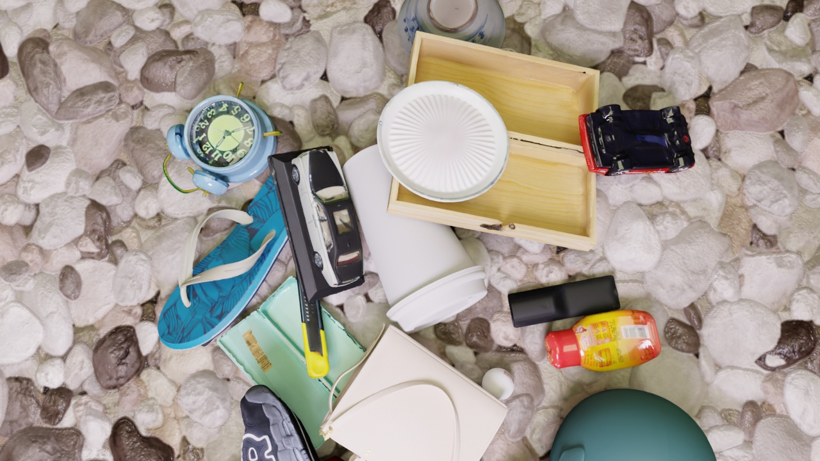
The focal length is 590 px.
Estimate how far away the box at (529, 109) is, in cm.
72.9
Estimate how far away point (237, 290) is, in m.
0.722
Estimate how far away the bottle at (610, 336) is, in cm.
73.9
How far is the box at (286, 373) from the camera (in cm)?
75.3
